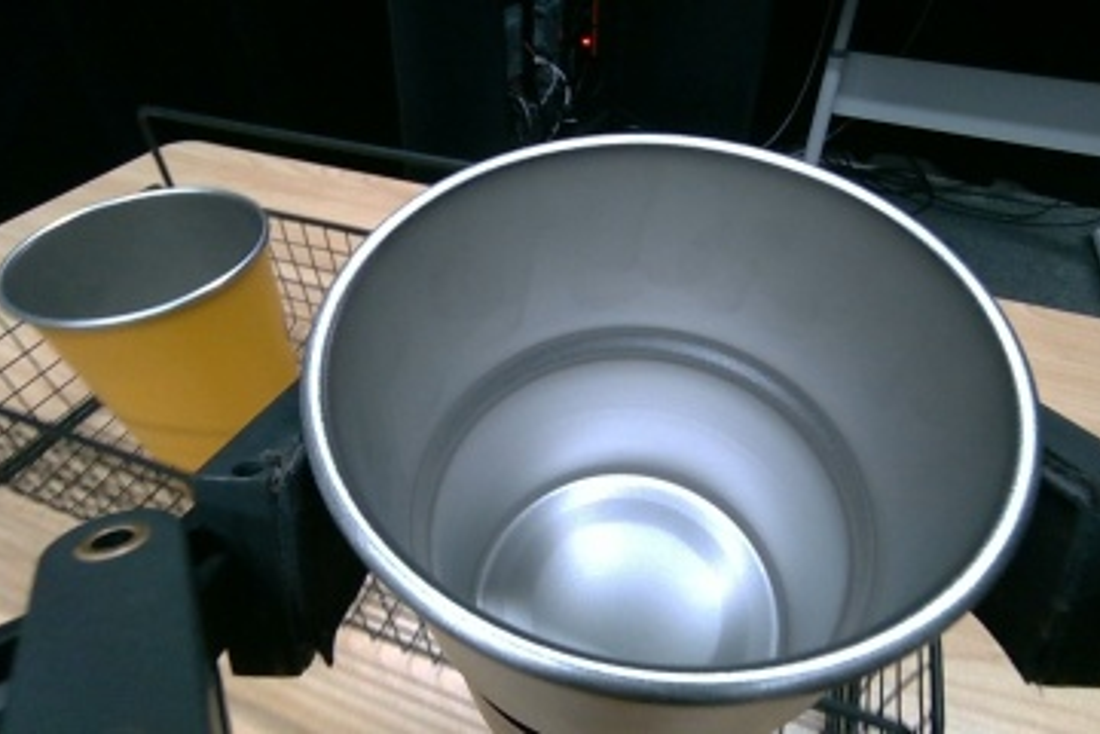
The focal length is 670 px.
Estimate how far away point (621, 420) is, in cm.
11.9
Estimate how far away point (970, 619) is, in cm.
24.6
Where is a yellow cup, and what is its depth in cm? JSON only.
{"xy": [139, 282], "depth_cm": 26.6}
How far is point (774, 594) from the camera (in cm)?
10.6
